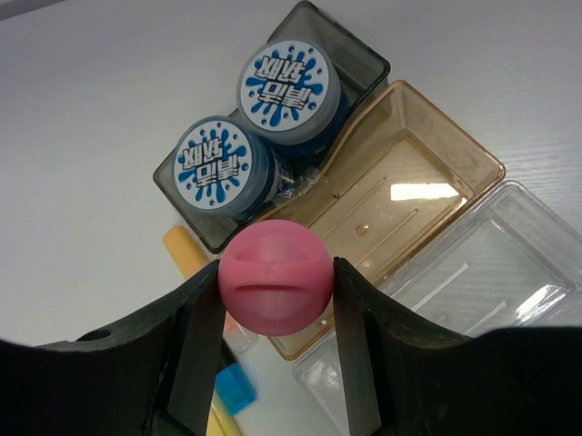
From this vantage point, how far off is the spot at (290, 237)?
=> It's roughly 5.1 in from the lens.
How far is the spot at (306, 246) from me, looking through this camera?
=> Its depth is about 5.0 in.
So how far is the spot at (460, 300) from the spot at (451, 84)?
=> About 5.9 in apart.
From the camera's point of view, which is nearer: the spot at (10, 119) or the spot at (451, 84)?
=> The closer one is the spot at (451, 84).
Camera distance of the spot at (203, 67)?
=> Estimated at 13.1 in.
How far is the spot at (460, 300) from me, looking through this camera?
=> Somewhere near 9.3 in.
What distance separates the spot at (20, 77) from the camera?
=> Somewhere near 16.8 in.
